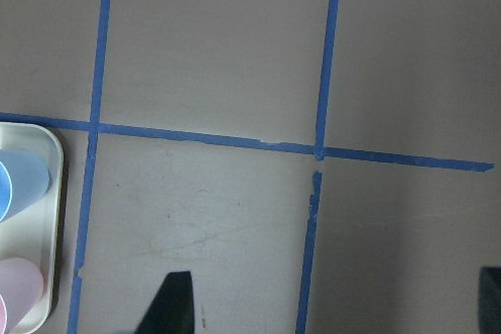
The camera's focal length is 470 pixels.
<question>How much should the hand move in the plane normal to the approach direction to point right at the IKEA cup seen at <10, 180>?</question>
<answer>0.267 meters left; 0.031 meters down</answer>
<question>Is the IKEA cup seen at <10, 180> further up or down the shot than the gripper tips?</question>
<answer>up</answer>
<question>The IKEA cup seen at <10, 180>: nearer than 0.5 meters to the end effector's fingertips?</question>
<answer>yep</answer>
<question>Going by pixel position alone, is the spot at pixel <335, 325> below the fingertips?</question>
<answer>yep</answer>
